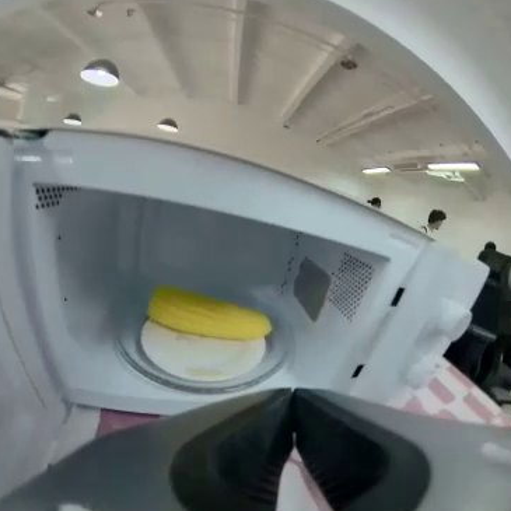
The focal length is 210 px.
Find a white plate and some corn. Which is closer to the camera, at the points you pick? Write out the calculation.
White plate: pixel (191, 357), depth ≈ 21.4 cm
Corn: pixel (188, 312), depth ≈ 23.7 cm
Comparison: 21.4 < 23.7
Closer to the camera: white plate
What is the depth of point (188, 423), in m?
0.063
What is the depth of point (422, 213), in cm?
467.6
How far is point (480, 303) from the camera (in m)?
0.947
